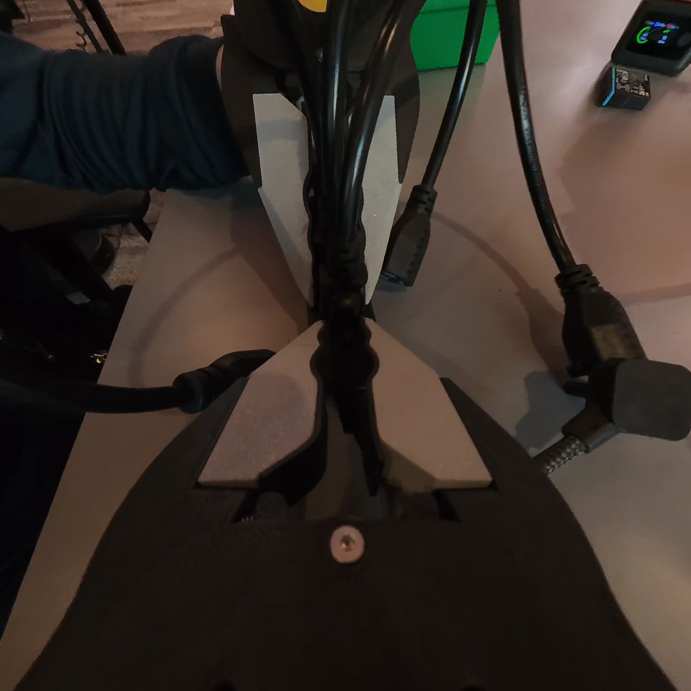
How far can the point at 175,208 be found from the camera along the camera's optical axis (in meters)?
0.26

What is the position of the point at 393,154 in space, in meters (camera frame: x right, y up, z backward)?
(0.024, 0.097, -0.148)

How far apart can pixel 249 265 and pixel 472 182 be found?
8.10 inches

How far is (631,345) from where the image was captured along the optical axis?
0.15 metres

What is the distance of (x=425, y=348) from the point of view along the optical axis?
18.6 centimetres

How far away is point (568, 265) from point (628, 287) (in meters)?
0.07

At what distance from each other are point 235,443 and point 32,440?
1.037 ft

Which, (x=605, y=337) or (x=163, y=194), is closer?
(x=605, y=337)

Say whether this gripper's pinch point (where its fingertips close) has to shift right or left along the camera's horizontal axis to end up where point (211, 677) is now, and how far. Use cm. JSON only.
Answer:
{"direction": "left", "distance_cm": 1.7}

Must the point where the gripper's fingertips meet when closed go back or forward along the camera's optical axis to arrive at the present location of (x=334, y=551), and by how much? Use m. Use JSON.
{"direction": "back", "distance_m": 0.103}

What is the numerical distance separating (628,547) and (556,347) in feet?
0.34

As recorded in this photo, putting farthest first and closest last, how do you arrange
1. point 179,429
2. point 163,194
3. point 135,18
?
1. point 135,18
2. point 163,194
3. point 179,429

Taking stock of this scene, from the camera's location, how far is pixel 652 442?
0.15 metres

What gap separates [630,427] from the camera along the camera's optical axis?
12.6 cm

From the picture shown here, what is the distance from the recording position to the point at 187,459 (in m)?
0.07

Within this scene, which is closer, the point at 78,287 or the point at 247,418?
the point at 247,418

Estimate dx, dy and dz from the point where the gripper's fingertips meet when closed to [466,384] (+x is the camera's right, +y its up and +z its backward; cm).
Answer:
(7.3, -3.7, -2.1)

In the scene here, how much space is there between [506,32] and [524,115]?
35 mm

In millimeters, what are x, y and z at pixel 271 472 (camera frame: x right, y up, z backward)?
(-17, -28, -65)

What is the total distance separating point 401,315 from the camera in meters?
0.20

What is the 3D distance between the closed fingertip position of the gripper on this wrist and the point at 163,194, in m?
1.76

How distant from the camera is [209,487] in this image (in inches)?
2.48

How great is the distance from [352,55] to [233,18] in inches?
2.18

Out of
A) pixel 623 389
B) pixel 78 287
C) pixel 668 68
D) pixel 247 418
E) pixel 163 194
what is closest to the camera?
pixel 247 418

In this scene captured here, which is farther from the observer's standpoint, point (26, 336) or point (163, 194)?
point (163, 194)

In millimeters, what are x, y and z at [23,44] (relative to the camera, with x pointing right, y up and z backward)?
(-253, 237, -228)

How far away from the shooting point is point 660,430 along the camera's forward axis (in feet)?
0.41
